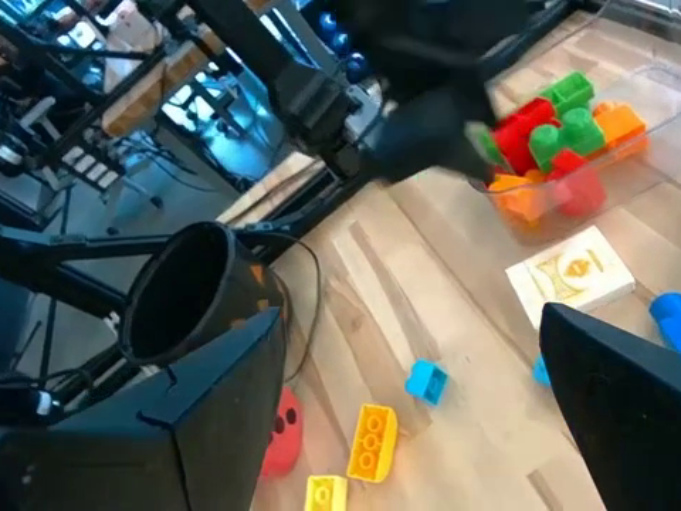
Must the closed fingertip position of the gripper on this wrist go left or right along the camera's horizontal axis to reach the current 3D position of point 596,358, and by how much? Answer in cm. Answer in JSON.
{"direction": "right", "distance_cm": 2.7}

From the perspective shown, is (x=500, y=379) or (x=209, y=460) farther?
(x=500, y=379)

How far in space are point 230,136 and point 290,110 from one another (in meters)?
2.551

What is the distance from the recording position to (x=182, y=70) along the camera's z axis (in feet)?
4.798

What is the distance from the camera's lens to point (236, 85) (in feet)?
9.660

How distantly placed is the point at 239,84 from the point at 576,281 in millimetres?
2898

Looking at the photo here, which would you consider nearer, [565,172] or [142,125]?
[565,172]

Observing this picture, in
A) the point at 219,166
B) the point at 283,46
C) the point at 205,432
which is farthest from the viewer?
the point at 219,166

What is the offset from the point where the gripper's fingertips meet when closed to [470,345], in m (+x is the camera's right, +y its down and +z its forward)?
(0.106, 0.069, 0.329)

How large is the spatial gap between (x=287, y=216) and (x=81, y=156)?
1.278 m

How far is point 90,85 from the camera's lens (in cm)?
159.3

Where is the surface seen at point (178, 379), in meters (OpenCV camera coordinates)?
(-0.024, 0.019, 0.072)

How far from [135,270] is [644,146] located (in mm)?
608

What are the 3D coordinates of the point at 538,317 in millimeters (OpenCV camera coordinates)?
(174, 54, 393)

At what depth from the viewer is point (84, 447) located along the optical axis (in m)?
0.045

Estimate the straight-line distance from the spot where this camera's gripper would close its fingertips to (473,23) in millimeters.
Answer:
229

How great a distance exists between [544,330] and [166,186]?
3.234m

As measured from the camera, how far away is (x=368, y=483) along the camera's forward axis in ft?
1.397

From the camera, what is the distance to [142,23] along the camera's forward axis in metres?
1.761

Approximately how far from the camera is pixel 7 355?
3.057m

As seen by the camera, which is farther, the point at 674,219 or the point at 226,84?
the point at 226,84

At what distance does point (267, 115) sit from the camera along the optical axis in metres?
2.808

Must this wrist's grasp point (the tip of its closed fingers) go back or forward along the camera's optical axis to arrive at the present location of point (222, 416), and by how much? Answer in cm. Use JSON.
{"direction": "back", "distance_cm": 3.5}

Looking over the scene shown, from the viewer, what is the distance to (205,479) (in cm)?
6.9

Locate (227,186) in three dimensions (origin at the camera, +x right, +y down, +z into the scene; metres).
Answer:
(-0.414, -0.257, 1.758)

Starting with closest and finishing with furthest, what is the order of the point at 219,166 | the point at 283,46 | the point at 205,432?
the point at 205,432
the point at 283,46
the point at 219,166

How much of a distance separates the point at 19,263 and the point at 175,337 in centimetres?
18.6
